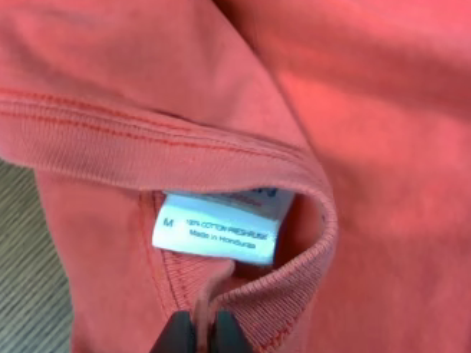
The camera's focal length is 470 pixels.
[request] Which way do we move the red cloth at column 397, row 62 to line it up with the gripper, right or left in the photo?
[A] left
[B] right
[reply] A
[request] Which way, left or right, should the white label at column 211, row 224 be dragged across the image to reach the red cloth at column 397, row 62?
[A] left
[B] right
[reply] B
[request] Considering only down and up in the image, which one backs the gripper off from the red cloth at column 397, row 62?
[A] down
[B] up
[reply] A
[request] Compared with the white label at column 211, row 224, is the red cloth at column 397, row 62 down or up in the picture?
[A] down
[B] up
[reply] B
